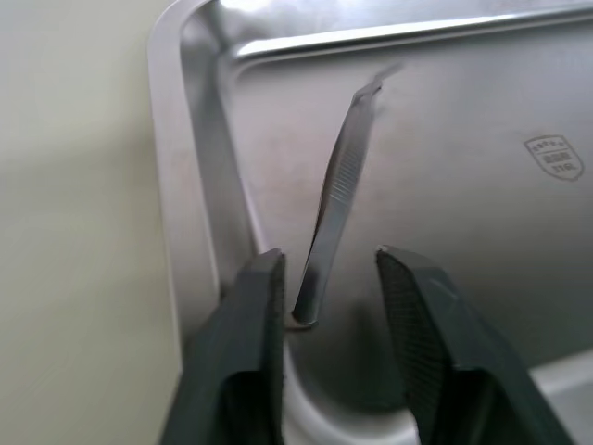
the spot at pixel <158, 80> depth estimate (inches): 5.1
the spot at pixel <158, 80> → the spot at pixel <437, 175> length (inches): 4.2
the spot at pixel <183, 242>–the spot at pixel <275, 181> distance (inches): 1.8
measured depth of the spot at pixel <183, 242> (inches): 3.9
depth at the spot at pixel <275, 181> (inches): 5.2
est. distance the spot at pixel <299, 47> to the spot at pixel <296, 387> (inches): 5.7
